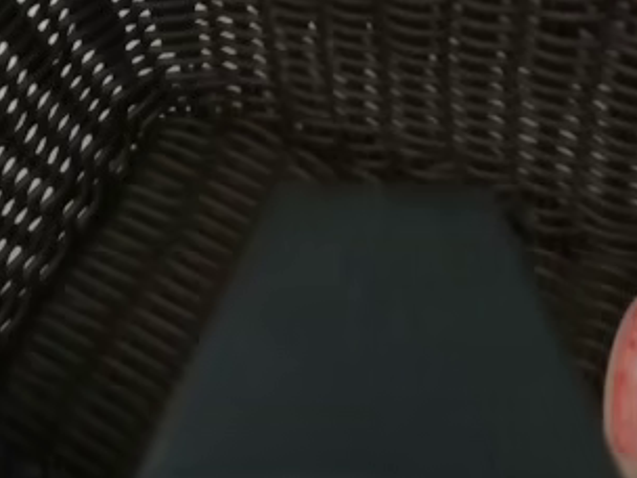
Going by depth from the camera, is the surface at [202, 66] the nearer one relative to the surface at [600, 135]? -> No
